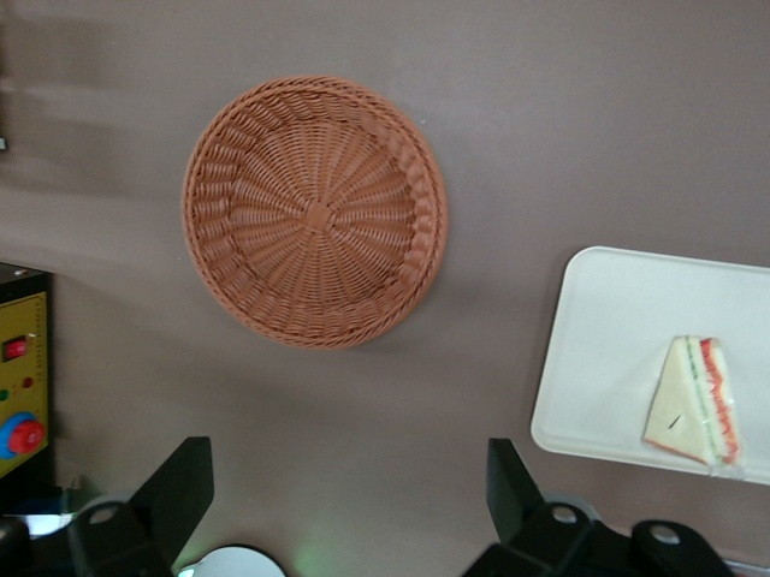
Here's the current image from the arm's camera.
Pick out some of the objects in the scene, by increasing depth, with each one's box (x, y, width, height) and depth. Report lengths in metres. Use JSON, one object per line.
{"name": "brown wicker basket", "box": [183, 77, 265, 272], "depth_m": 0.536}
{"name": "white tray", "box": [532, 246, 238, 238], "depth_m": 0.548}
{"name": "yellow control box", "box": [0, 292, 48, 186], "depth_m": 0.567}

